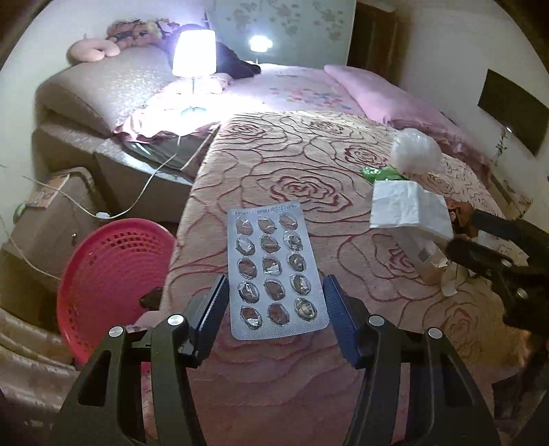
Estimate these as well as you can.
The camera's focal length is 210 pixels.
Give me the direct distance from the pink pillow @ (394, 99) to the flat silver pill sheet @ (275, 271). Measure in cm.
That's roughly 108.4 centimeters.
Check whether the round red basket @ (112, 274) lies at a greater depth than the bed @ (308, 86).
Nope
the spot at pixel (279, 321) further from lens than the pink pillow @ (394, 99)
Nope
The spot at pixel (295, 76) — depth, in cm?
The spot at pixel (295, 76) sits about 134.1 centimeters away.
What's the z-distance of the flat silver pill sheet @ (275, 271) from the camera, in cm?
The camera is 13.2 centimeters from the flat silver pill sheet @ (275, 271).
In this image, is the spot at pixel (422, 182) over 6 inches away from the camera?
Yep
